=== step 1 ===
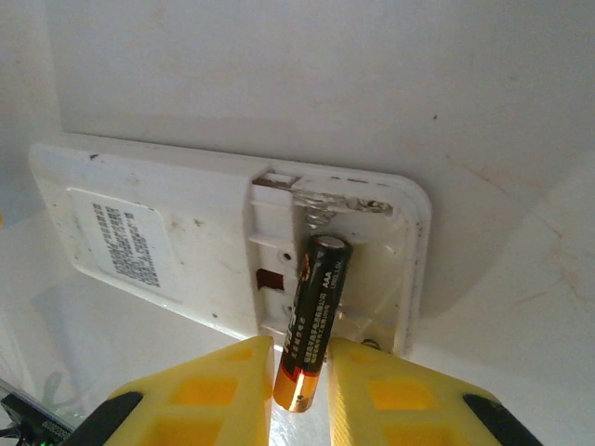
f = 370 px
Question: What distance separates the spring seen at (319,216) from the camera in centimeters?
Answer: Depth: 7.7 cm.

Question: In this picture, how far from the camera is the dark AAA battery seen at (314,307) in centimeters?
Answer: Around 8.2 cm.

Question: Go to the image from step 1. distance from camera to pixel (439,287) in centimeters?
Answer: It's 8.5 cm away.

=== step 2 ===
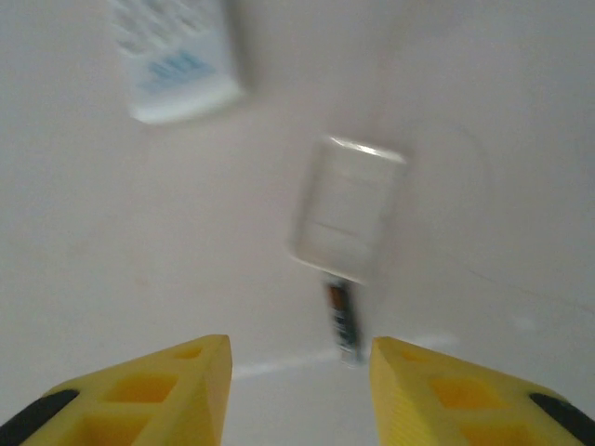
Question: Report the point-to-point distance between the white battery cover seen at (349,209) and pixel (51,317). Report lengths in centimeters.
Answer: They're about 17.5 cm apart.

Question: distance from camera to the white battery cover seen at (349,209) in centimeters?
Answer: About 15.7 cm.

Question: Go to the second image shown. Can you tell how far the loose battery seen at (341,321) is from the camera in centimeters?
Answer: That's 16.3 cm.

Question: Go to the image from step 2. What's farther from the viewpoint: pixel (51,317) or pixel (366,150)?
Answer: I think pixel (51,317).

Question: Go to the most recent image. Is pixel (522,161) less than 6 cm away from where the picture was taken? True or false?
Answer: False.

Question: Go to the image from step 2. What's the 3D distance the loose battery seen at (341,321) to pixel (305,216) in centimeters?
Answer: Looks like 4.9 cm.

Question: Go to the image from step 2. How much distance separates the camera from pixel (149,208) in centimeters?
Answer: I'd estimate 17.9 cm.

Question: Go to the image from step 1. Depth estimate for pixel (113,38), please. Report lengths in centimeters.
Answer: The depth is 9.9 cm.

